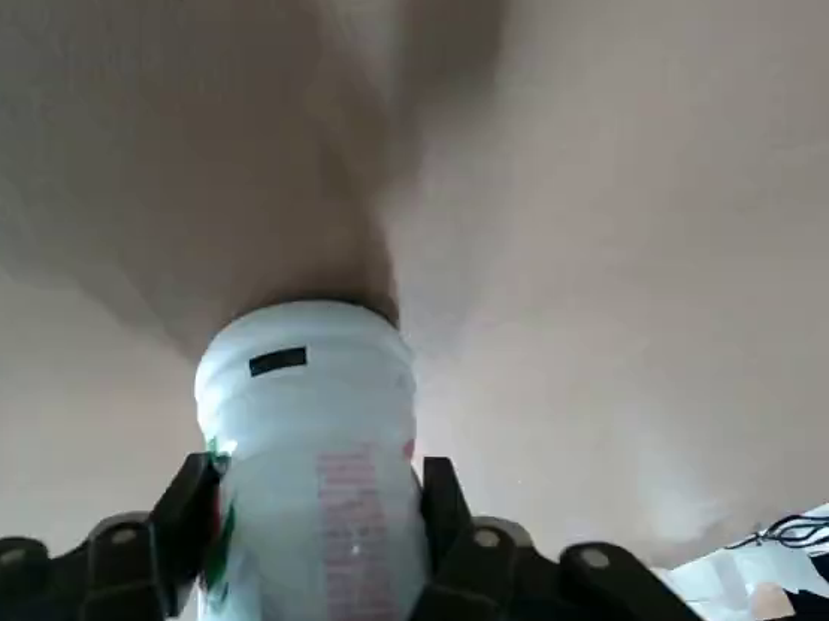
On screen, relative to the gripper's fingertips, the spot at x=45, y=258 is higher.
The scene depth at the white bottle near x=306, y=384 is 14.0 cm.
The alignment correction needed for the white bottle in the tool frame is 0.3 cm to the left and 3.0 cm up.
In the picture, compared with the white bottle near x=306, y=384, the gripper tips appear lower.
